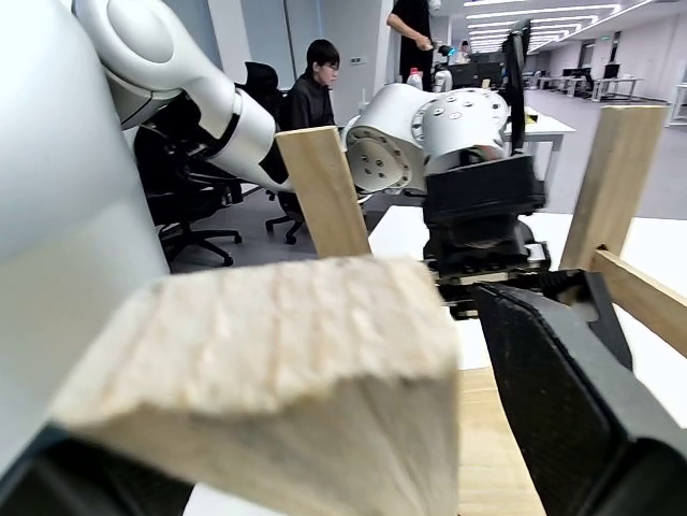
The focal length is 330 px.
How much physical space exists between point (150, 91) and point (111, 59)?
3.2cm

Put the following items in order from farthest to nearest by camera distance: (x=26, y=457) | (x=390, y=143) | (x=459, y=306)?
(x=390, y=143) → (x=459, y=306) → (x=26, y=457)

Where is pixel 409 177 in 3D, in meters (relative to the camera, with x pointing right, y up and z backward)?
(0.040, 0.072, -0.243)

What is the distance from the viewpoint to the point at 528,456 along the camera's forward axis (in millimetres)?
75

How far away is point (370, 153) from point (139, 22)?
0.195 m

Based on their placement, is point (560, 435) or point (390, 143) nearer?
point (560, 435)

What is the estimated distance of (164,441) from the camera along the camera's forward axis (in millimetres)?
55

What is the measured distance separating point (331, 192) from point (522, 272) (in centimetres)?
14.2

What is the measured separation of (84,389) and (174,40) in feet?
0.999

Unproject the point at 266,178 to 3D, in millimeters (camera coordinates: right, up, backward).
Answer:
(-98, 105, -359)

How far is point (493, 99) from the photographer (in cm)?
20.2

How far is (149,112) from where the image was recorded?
0.283m

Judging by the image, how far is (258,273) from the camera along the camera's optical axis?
0.076 metres

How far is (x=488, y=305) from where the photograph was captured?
94 millimetres

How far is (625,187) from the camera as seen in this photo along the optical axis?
224 millimetres

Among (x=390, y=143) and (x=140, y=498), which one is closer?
(x=140, y=498)

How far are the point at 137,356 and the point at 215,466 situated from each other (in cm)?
2.5

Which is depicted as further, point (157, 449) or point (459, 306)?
point (459, 306)

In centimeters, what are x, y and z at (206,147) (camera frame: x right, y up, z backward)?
(-14.5, 12.3, -31.7)

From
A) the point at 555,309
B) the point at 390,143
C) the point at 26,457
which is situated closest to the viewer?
the point at 26,457

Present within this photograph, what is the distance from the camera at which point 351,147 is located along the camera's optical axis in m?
0.250

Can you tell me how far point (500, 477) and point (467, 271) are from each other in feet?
0.619

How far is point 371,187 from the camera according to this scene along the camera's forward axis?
0.869ft
